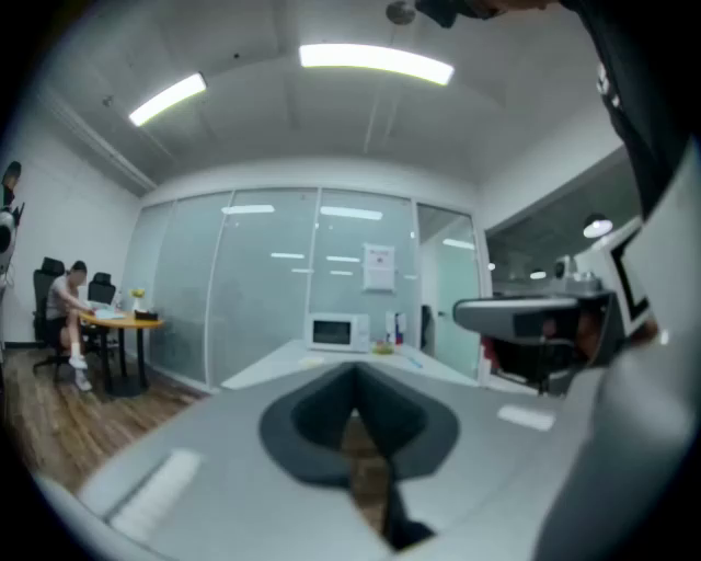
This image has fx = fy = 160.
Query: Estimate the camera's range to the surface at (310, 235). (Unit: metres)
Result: about 1.57m
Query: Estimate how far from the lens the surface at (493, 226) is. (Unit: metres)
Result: about 1.66m
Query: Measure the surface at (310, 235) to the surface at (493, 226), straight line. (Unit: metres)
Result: about 2.22m
